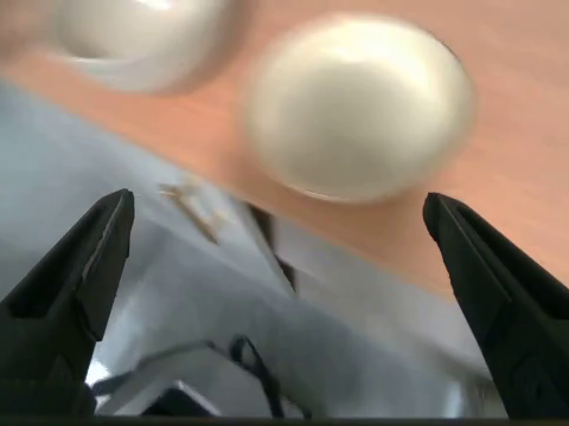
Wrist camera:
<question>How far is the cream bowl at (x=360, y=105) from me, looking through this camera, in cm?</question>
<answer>28.0</answer>
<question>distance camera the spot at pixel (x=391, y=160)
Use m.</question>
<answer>0.259</answer>
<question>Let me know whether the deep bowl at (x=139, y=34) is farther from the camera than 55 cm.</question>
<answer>Nope</answer>
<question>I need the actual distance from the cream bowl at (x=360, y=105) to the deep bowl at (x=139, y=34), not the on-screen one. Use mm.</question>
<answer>202</answer>
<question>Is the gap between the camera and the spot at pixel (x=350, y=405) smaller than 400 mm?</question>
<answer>Nope</answer>
